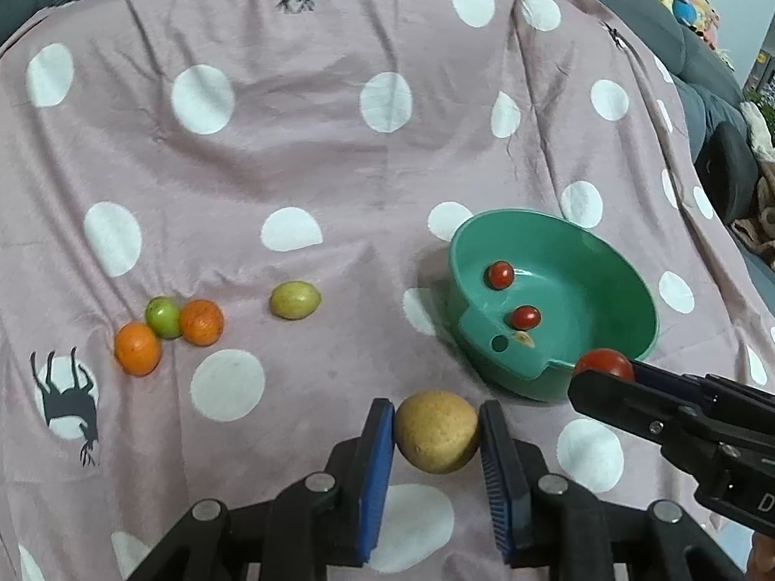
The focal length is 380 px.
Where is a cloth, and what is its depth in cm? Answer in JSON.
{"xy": [316, 158], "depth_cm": 36.4}
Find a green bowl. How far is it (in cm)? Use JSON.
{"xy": [626, 294], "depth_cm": 36.5}
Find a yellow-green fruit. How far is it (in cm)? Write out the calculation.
Pixel: (294, 300)
Edge pixels: (293, 281), (297, 320)
Span in the image = sqrt((297 - 293)**2 + (320 - 281)**2) = 39 px
Physical span ~ 3.5 cm
Distance from the camera = focal length * physical span / span in the image = 380 * 3.5 / 39 = 34.1 cm
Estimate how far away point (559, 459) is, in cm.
28.3
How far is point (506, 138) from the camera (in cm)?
50.6
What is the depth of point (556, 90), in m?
0.475
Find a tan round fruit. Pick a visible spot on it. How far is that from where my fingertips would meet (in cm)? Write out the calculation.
Where the fingertips would meet: pixel (439, 415), depth ~ 13.1 cm
Tan round fruit: pixel (436, 431), depth ~ 10.4 cm
Ahead = object depth - fingertip depth = 10.4 - 13.1 = -2.7 cm
Right of the fingertips ~ -0.1 cm
Down from the fingertips ~ -0.2 cm
Distance = sqrt(ahead**2 + right**2 + down**2) = sqrt((-2.7)**2 + (-0.1)**2 + (-0.2)**2) = 2.7 cm
